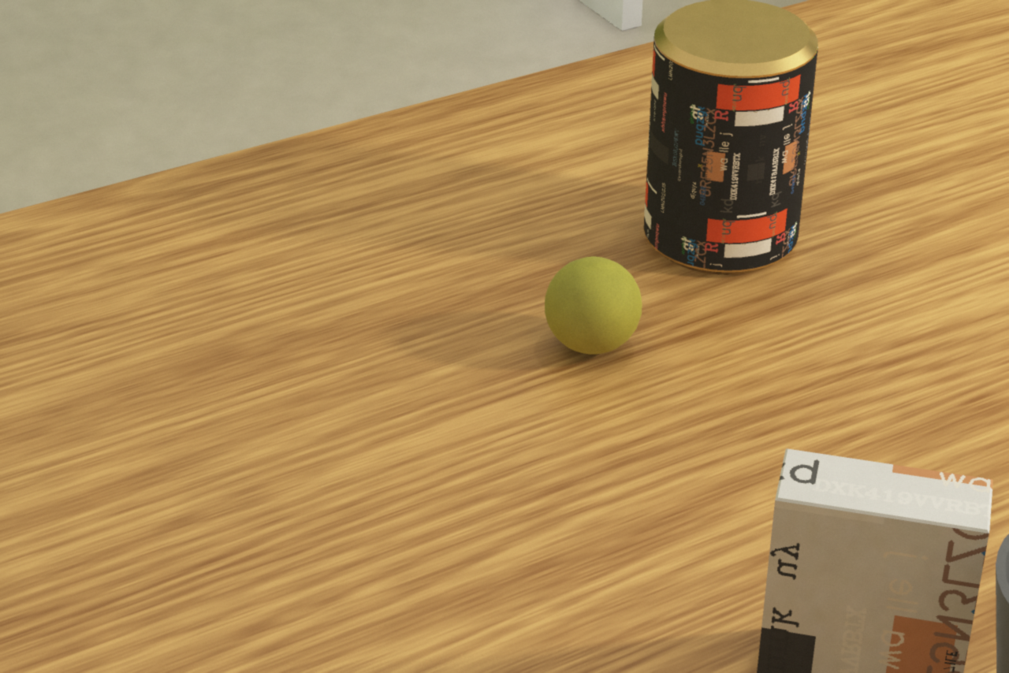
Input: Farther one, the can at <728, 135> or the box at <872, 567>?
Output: The can
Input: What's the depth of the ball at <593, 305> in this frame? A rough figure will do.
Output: Approx. 877 mm
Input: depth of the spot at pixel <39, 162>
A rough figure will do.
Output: Approx. 2587 mm
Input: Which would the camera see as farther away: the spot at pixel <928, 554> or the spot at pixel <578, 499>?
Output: The spot at pixel <578, 499>
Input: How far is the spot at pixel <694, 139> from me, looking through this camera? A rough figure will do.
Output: Approx. 920 mm
